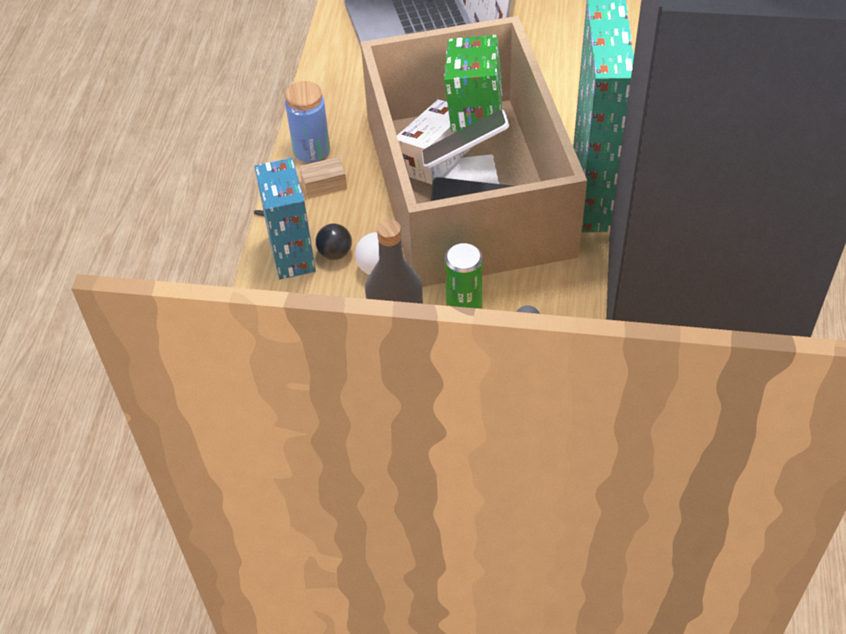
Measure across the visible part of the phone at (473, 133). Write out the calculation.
Real size ≈ 14.0 cm
Endpoints: (423, 160), (506, 117)
Size in the image = √((506 − 423)² + (160 − 117)²) = 93 px
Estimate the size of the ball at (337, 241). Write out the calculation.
Real size ≈ 5.6 cm
Endpoints: (315, 241), (352, 241)
Size in the image = 352 − 315 = 37 px
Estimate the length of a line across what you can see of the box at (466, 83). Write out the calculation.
Real size ≈ 8.5 cm
Endpoints: (445, 85), (501, 80)
Size in the image = √((501 − 445)² + (85 − 80)²) = 56 px
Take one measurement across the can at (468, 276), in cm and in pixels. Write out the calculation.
Real size ≈ 5.1 cm
Endpoints: (445, 276), (481, 276)
Size in the image = 481 − 445 = 36 px
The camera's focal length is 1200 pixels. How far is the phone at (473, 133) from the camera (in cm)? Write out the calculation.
Depth = focal length × real size / size in the image = 1200 × 14.0 / 93 = 180.6 cm
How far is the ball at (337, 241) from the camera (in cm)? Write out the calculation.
Depth = focal length × real size / size in the image = 1200 × 5.6 / 37 = 181.6 cm
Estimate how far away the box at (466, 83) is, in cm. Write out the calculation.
Depth = focal length × real size / size in the image = 1200 × 8.5 / 56 = 182.1 cm
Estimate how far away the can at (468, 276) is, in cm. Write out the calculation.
Depth = focal length × real size / size in the image = 1200 × 5.1 / 36 = 170.0 cm
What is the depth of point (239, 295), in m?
1.247
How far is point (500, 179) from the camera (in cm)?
195.9
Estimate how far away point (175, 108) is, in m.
3.187
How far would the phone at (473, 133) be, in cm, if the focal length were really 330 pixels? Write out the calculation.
Depth = focal length × real size / size in the image = 330 × 14.0 / 93 = 49.7 cm
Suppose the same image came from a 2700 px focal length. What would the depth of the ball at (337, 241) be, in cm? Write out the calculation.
Depth = focal length × real size / size in the image = 2700 × 5.6 / 37 = 408.6 cm
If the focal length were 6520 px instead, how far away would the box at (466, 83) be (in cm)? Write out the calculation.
Depth = focal length × real size / size in the image = 6520 × 8.5 / 56 = 989.6 cm
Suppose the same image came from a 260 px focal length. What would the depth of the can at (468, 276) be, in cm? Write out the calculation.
Depth = focal length × real size / size in the image = 260 × 5.1 / 36 = 36.8 cm
